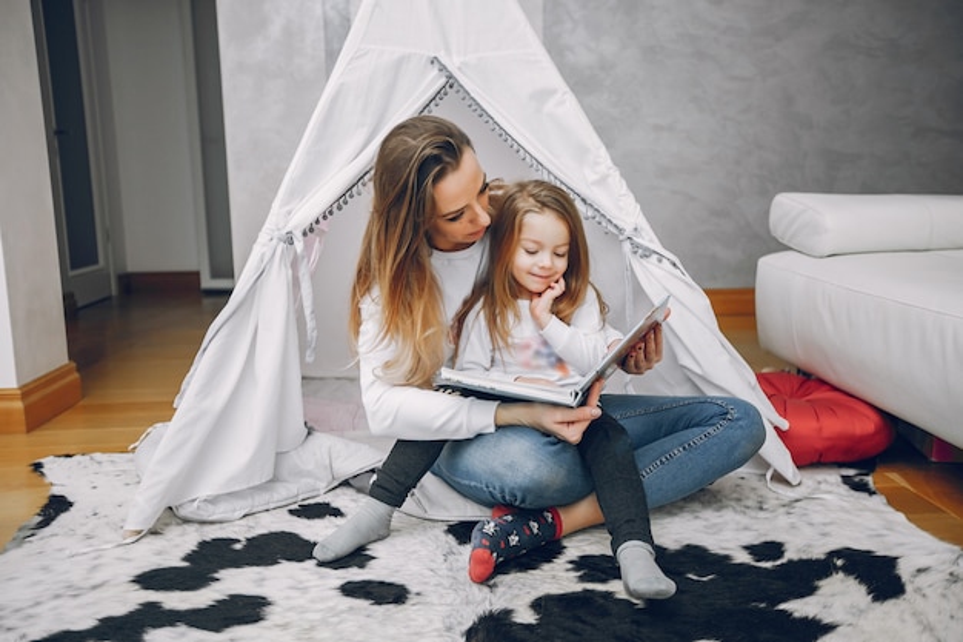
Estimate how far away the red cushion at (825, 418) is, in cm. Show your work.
Opposite edges: (757, 374), (893, 440)
True size ≈ 33.7 cm
Apparent size = √((893 − 757)² + (440 − 374)²) = 151 px
Focal length ≈ 850 px
Distance from the camera = focal length × true size ÷ apparent size = 850 × 33.7 ÷ 151 = 189.7 cm
